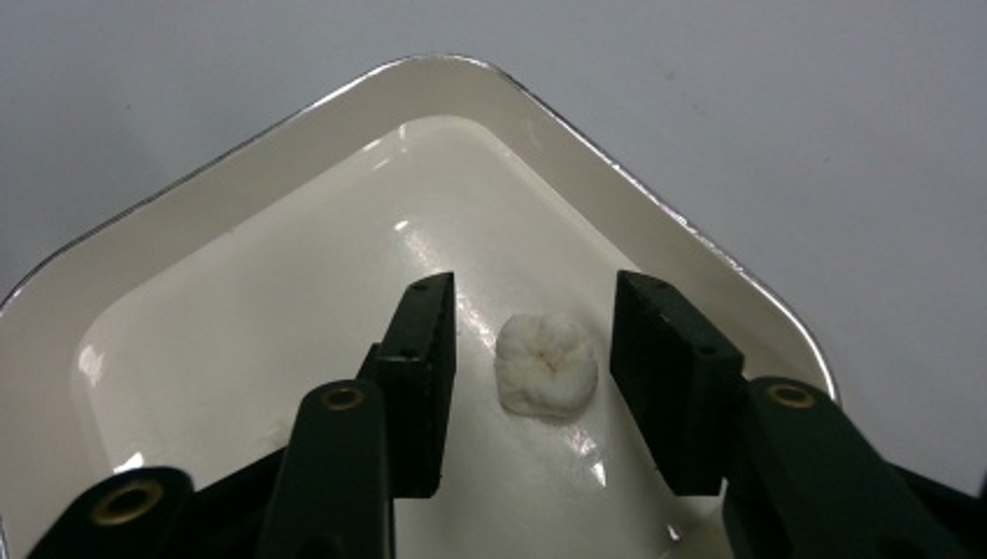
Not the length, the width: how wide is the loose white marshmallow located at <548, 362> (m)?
About 0.023 m

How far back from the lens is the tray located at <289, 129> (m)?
About 0.144 m

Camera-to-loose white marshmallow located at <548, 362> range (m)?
About 0.109 m

